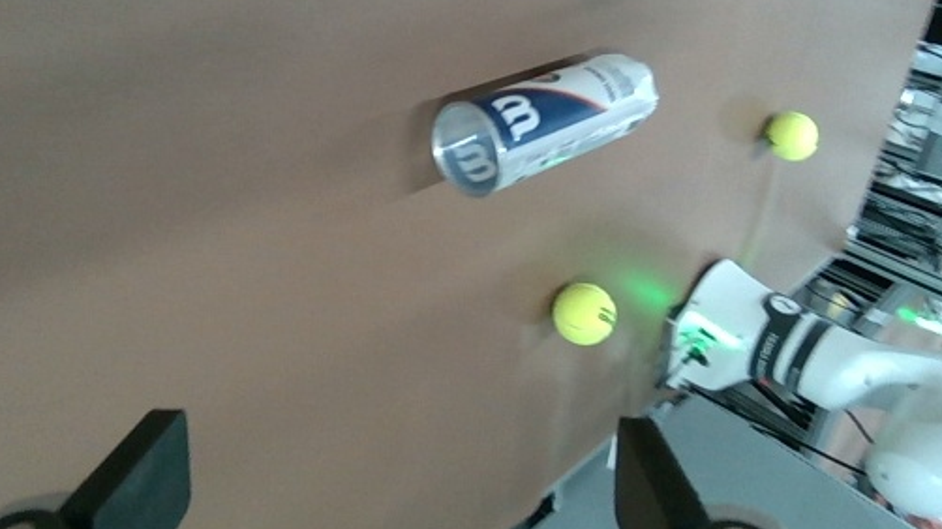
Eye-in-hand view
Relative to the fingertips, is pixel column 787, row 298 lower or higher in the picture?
higher
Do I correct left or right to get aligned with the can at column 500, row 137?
right
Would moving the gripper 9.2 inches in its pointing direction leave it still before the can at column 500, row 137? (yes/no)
yes
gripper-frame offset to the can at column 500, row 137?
1.8 inches to the right, then 2.5 inches up, then 14.4 inches forward
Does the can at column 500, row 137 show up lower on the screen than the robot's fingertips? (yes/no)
no
